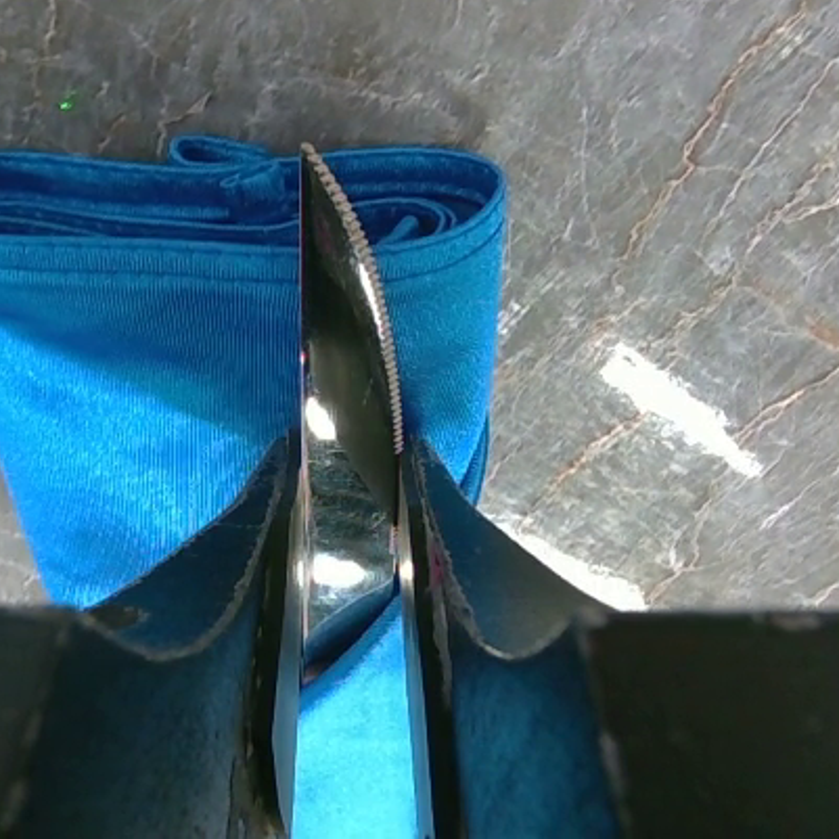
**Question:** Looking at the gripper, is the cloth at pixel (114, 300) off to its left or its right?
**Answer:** left

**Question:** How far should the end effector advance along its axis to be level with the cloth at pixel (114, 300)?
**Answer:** Estimated 0.5 in.

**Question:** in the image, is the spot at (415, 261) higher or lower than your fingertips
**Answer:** In the image, the spot at (415, 261) appears higher than the fingertips.

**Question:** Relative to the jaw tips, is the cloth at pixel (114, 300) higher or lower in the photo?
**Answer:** In the photo, the cloth at pixel (114, 300) appears higher than the jaw tips.

